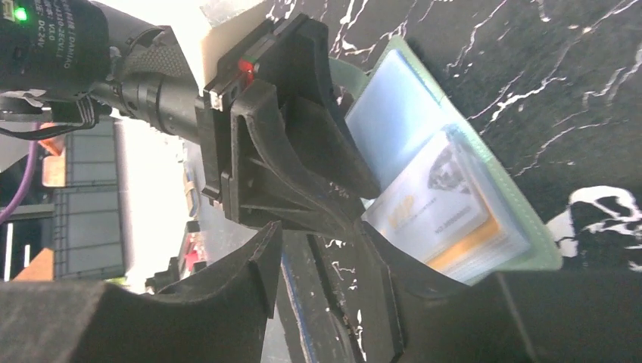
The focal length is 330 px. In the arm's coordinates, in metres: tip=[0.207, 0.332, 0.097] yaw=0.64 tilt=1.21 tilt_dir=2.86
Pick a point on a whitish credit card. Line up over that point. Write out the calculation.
Whitish credit card: at (428, 209)
Going straight down, the gripper lands at: (420, 215)
Error right in the picture: about 0.005 m
Error up in the picture: about 0.004 m
Picture right, in the arm's axes = (cos(yaw), sin(yaw)) = (cos(0.64), sin(0.64)) = (0.802, 0.597)
Picture up, in the arm's axes = (-sin(yaw), cos(yaw)) = (-0.597, 0.802)
Move = error right * picture right + error up * picture up = 0.005 * (0.802, 0.597) + 0.004 * (-0.597, 0.802) = (0.002, 0.006) m
New position = tip + move = (0.207, 0.332) + (0.002, 0.006) = (0.209, 0.338) m
Distance to move = sqrt(0.002^2 + 0.006^2) = 0.006 m
Already lined up (within 0.02 m)? 0.006 < 0.02, so yes
